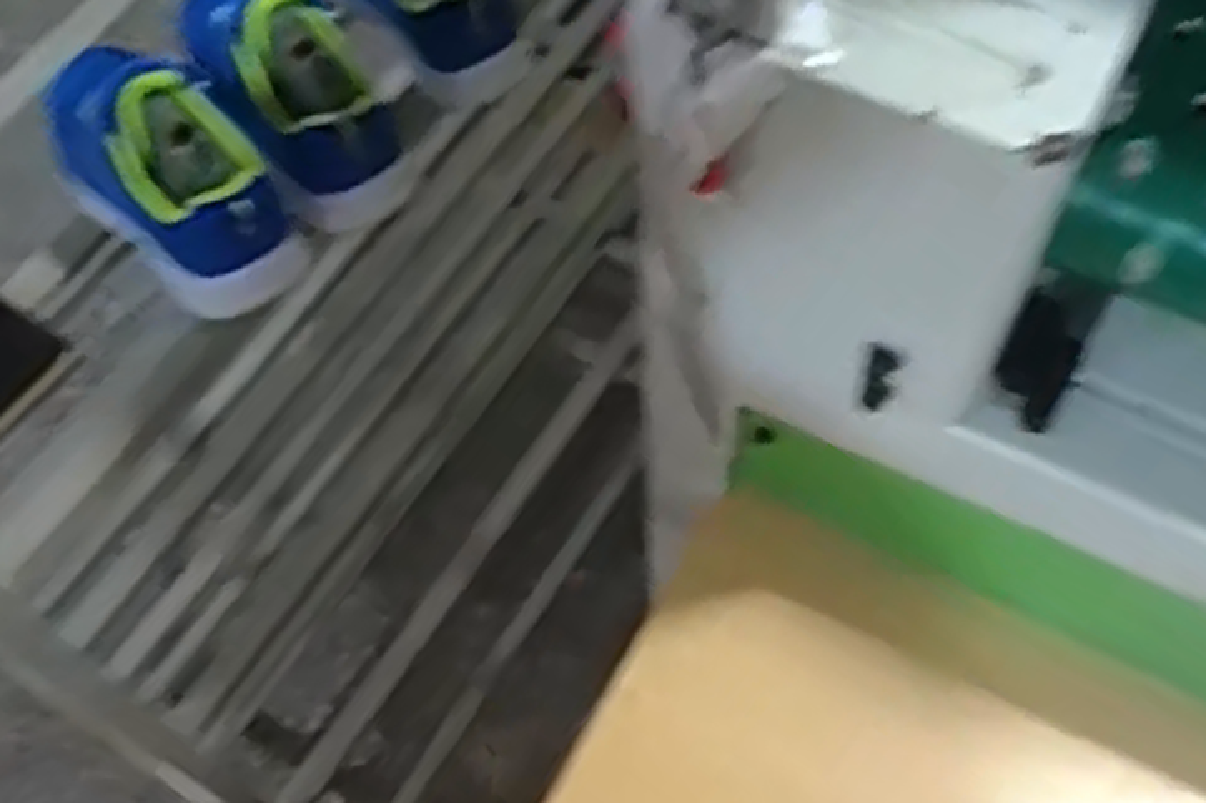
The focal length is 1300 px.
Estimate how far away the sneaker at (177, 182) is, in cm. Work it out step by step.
Opposite edges: (66, 65), (277, 296)
Physical size across the view ≈ 14.6 cm
Size in the image = √((277 - 66)² + (296 - 65)²) = 313 px
Depth = focal length × physical size / size in the image = 1300 × 14.6 / 313 = 60.6 cm
